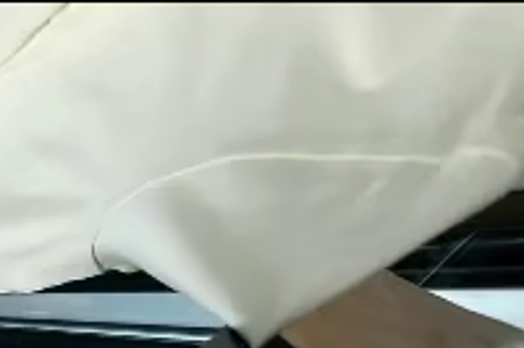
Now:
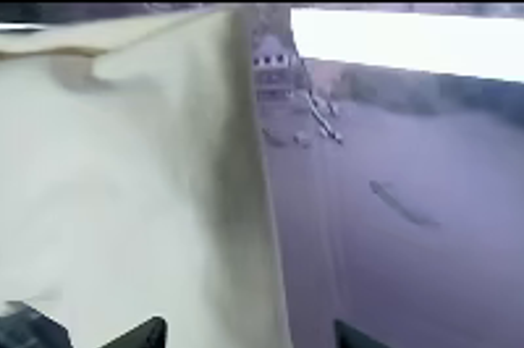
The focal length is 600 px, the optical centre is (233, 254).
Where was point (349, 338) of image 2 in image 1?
on the gripper
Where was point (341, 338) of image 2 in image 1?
on the gripper
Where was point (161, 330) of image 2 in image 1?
on the gripper
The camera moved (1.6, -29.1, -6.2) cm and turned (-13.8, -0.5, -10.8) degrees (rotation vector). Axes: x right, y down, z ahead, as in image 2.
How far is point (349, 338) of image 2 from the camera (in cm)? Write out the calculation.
In image 1: it moves with the camera, so can't triangulate
Depth by eye ≈ 13.9 cm
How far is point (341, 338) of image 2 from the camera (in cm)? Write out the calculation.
In image 1: it moves with the camera, so can't triangulate
Depth by eye ≈ 14.1 cm
